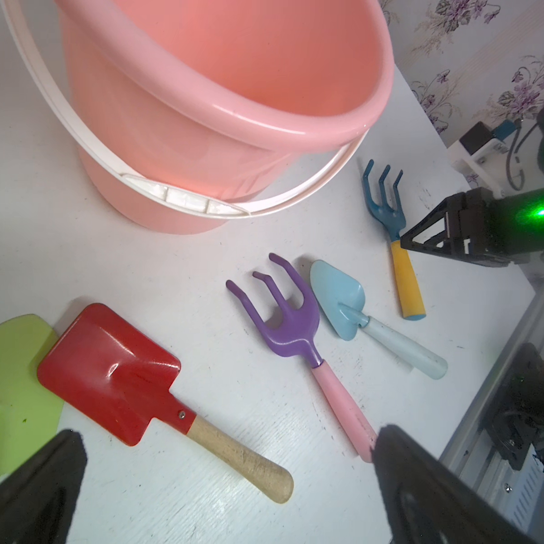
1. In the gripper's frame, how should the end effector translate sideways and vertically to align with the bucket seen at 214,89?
Left: 7 mm, then up: 93 mm.
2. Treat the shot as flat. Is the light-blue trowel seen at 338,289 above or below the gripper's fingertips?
Above.
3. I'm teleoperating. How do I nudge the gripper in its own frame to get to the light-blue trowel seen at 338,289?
Right: 125 mm, then down: 94 mm, then forward: 245 mm.
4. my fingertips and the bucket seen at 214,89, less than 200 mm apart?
Yes.
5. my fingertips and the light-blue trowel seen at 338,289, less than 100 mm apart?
No.
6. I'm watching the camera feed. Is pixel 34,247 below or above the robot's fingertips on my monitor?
Above.
